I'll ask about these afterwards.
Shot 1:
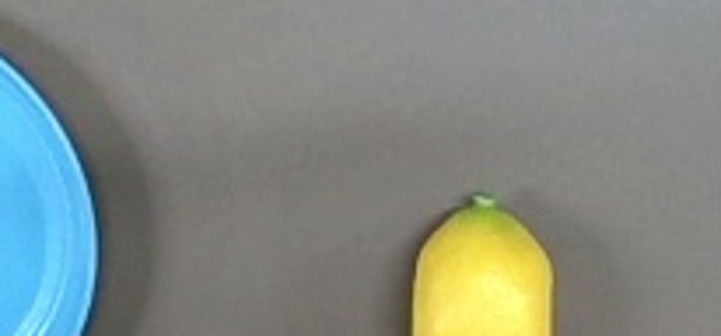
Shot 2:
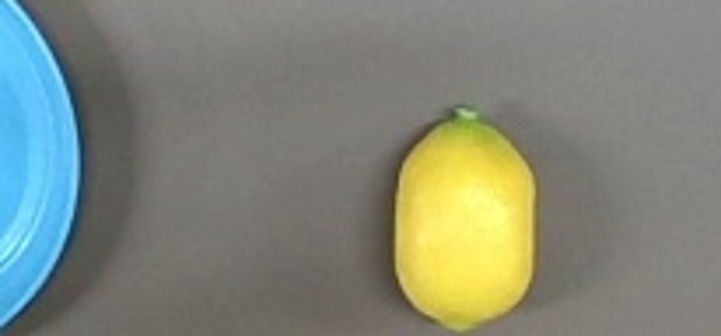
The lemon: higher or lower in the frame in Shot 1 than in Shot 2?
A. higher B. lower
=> B.
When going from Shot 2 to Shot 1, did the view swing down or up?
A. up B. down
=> A.
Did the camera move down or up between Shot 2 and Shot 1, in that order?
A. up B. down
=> A.
